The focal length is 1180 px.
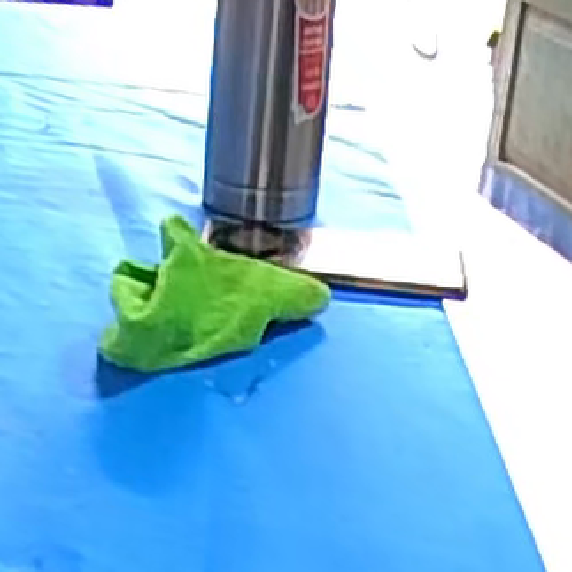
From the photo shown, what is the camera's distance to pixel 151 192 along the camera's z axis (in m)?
0.795

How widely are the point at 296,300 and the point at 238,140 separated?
6.64 inches

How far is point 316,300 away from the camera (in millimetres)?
625

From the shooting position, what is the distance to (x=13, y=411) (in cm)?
52.2

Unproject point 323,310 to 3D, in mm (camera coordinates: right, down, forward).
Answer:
(20, 13, 635)

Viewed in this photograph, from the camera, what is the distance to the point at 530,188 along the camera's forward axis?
2432 millimetres

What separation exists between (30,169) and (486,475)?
0.443 meters

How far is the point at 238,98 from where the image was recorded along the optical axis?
2.419 feet

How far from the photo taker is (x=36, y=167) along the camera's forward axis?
82.8 cm

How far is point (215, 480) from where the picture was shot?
0.490 meters

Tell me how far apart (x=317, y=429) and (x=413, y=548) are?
8.3cm

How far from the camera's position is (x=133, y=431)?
1.698 ft

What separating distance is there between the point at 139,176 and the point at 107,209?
7.1 cm

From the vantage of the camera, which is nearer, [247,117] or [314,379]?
[314,379]

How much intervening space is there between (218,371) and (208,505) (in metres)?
0.108

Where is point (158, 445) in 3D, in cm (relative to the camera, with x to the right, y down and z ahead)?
(-5.4, 6.7, 50.8)

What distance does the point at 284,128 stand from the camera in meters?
0.745

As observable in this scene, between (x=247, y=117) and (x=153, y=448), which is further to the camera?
(x=247, y=117)

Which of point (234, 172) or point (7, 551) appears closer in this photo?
point (7, 551)

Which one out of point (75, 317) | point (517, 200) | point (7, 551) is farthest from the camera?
point (517, 200)

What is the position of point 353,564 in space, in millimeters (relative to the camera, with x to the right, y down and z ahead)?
(25, 103, 450)

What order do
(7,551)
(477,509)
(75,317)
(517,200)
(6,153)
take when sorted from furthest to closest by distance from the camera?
(517,200)
(6,153)
(75,317)
(477,509)
(7,551)

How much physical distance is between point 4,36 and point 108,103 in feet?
0.971
